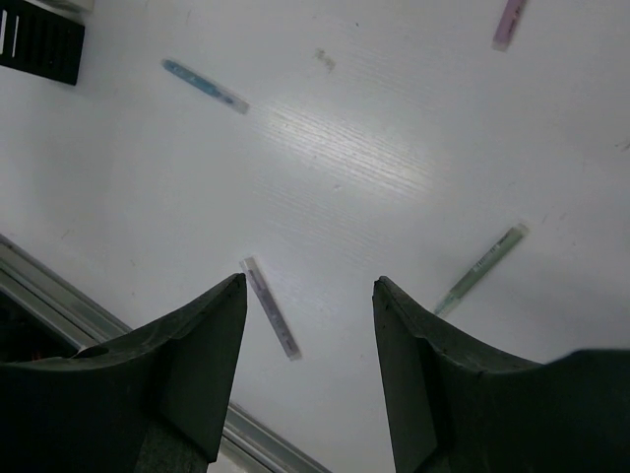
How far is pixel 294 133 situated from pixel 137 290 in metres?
0.289

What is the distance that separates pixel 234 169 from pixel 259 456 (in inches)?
12.96

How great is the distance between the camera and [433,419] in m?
0.067

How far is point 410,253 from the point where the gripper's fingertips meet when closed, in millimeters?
224

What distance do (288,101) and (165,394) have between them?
352 mm

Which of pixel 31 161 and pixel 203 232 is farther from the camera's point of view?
pixel 31 161

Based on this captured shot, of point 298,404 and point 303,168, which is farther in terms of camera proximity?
point 298,404

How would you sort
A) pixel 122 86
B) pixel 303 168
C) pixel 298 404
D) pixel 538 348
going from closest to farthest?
pixel 538 348 → pixel 303 168 → pixel 298 404 → pixel 122 86

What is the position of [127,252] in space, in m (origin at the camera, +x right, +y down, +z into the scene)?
(-0.250, 0.024, 0.489)

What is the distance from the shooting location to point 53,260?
54.6 cm

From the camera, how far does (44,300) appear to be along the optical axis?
56.7 centimetres

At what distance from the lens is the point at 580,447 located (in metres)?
0.034

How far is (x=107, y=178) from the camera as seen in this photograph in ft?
1.606

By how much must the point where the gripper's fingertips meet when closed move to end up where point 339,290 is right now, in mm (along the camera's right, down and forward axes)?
(21, 37, 236)

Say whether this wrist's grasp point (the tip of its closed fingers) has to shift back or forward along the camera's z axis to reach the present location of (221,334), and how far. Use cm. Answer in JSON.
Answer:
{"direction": "back", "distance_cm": 3.5}

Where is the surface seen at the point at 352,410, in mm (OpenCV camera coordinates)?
(30, 180, 392)

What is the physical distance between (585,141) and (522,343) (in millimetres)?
171

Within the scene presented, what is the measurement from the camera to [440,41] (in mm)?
329

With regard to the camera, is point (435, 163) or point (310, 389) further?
point (310, 389)

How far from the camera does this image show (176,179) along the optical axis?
0.448 meters

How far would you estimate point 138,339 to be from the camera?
84mm

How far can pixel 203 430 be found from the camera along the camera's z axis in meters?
0.098

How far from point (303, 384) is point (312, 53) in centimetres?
33.8

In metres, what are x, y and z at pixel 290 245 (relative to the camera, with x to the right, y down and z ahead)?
(-0.034, 0.013, 0.400)

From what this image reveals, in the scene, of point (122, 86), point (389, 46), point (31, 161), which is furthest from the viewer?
point (31, 161)

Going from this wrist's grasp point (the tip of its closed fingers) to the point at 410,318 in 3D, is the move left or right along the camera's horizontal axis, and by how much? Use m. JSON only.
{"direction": "right", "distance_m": 0.028}

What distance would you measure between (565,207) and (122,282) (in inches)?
19.69
